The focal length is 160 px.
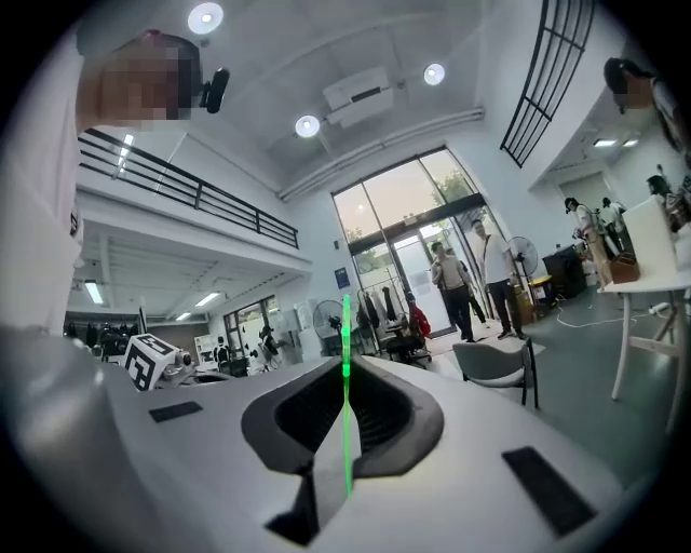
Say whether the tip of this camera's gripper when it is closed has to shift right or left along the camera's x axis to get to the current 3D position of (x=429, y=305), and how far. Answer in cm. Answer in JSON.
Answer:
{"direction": "right", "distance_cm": 182.3}

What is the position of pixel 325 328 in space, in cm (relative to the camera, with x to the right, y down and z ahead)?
(-49.4, 122.3, 366.7)

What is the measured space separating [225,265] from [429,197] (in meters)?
4.764

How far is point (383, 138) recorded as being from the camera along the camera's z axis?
3393mm

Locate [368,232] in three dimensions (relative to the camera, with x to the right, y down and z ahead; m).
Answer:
(0.546, -1.085, 3.979)

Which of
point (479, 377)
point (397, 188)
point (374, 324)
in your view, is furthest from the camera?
point (397, 188)

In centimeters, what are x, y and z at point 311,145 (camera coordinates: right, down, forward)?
(-100.4, -372.4, 386.2)

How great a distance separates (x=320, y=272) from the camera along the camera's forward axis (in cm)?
406.8

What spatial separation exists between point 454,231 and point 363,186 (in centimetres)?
268.0

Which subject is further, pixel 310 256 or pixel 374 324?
pixel 310 256

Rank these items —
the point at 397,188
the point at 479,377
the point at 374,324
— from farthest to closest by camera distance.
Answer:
1. the point at 397,188
2. the point at 374,324
3. the point at 479,377

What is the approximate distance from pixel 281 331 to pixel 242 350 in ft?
7.872

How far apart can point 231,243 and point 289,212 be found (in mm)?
2934

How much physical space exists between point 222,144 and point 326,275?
3.896 metres

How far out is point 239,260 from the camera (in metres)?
2.337

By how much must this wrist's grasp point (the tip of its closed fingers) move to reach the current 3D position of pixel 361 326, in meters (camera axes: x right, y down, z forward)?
(0.317, 1.042, 3.331)

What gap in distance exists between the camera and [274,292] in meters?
4.462

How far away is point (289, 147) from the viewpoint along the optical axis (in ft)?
12.198

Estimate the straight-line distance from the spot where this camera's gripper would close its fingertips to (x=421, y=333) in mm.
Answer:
2634

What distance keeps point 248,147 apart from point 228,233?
2.952 m

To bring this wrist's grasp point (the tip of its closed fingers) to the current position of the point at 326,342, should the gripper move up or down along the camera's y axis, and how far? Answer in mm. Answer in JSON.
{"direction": "down", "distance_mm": 1475}

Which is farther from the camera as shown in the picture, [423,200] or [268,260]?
[423,200]

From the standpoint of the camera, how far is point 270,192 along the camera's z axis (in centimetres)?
400.9

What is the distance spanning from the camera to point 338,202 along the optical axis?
14.501 ft

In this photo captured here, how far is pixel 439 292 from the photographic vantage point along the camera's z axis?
3.310 meters

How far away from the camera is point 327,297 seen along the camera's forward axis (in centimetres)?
390.0
